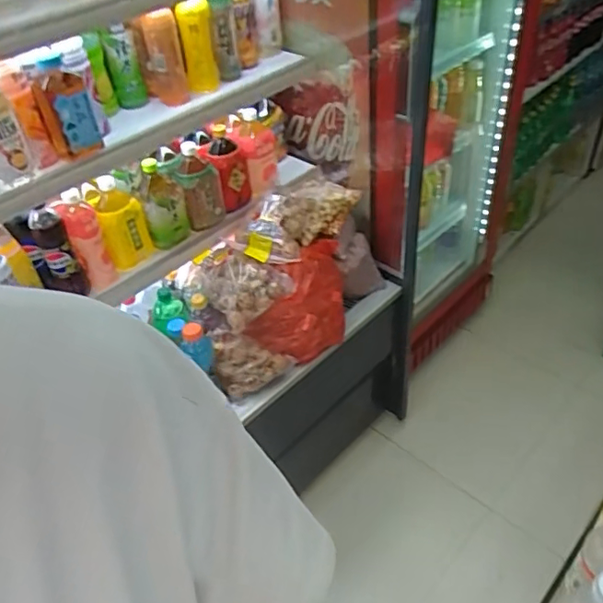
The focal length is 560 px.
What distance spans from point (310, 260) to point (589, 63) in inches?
64.44

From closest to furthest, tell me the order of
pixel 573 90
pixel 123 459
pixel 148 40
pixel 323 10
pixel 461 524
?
pixel 123 459 < pixel 148 40 < pixel 323 10 < pixel 461 524 < pixel 573 90

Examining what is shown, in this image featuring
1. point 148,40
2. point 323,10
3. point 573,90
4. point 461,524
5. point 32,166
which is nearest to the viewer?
point 32,166

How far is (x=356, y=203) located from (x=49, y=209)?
0.740 m

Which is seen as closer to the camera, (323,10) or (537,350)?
(323,10)

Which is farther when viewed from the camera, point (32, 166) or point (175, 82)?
point (175, 82)

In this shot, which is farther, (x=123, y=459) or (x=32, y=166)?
(x=32, y=166)

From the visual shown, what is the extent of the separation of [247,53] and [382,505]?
1.366 metres

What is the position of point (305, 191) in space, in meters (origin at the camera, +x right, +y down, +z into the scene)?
(0.009, -0.275, 1.409)

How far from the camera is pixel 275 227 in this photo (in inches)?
50.99

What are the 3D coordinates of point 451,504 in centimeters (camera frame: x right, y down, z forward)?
(45.2, 61.0, 169.1)

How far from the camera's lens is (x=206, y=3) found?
1208 mm

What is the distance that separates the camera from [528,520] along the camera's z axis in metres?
1.781

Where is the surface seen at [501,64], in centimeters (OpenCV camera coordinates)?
(59.0, -69.9, 165.7)

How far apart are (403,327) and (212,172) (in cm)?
78.4

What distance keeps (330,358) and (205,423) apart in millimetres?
1142

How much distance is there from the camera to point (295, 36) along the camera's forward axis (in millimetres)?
1588

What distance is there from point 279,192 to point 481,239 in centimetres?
99.7

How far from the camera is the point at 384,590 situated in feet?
5.397

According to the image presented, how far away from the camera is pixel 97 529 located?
19.6 centimetres

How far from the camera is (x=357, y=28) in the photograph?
1.550 metres

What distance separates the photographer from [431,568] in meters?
1.643

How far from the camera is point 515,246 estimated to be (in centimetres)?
239.4
